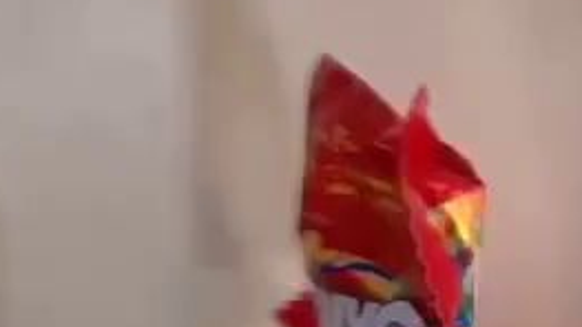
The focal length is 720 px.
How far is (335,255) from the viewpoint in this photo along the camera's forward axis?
12.3cm

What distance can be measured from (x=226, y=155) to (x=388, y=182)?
0.08m

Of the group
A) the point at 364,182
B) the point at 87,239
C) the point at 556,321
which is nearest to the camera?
the point at 364,182

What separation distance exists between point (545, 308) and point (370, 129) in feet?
0.26

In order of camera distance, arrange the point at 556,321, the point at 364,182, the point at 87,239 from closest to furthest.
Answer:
the point at 364,182
the point at 556,321
the point at 87,239

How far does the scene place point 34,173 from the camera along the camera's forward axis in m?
0.20

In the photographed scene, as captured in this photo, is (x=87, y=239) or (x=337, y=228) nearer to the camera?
(x=337, y=228)

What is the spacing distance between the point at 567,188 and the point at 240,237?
8.4cm

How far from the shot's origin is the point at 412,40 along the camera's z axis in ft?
0.62

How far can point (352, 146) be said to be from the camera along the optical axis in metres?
0.12

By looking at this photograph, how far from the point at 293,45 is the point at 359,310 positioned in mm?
92

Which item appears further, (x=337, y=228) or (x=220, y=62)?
(x=220, y=62)

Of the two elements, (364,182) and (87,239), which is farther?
(87,239)

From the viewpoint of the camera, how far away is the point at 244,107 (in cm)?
19.1

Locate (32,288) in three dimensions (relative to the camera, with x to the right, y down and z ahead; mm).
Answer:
(-65, 32, 189)

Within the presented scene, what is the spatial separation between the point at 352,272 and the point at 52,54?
0.12 metres

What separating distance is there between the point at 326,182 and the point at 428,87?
0.07m

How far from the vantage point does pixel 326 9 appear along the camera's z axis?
19.3cm

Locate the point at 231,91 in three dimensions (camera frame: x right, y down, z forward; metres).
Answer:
(-0.015, -0.018, 0.192)

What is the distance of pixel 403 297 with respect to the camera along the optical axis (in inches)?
4.47

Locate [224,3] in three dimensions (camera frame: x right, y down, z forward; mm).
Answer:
(-16, -41, 197)

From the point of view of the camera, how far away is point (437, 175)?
0.12 m

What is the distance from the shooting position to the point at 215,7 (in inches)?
7.77
